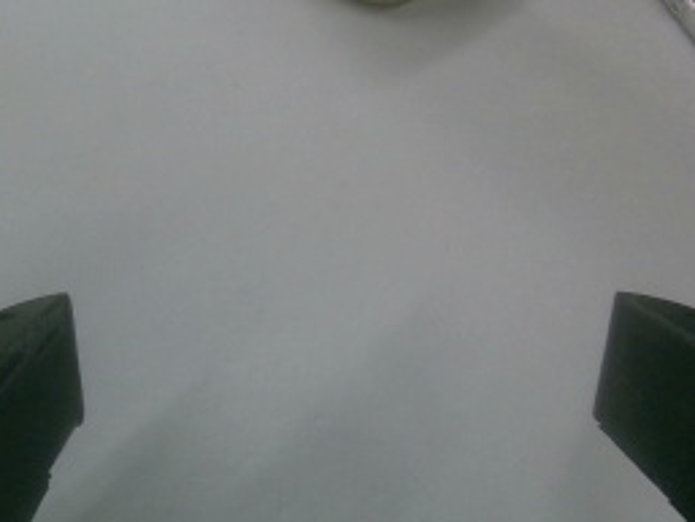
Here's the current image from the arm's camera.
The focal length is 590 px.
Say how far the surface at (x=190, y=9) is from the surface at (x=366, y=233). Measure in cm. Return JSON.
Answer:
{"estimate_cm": 12}
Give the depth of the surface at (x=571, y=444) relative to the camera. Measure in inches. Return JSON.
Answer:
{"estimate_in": 5}
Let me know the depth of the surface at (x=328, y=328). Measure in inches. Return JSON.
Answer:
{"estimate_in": 6}
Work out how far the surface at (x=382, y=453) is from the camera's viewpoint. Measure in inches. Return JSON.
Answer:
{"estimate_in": 5}
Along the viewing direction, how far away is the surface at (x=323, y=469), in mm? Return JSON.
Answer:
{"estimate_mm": 119}
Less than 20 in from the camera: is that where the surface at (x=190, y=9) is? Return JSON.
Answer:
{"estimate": true}
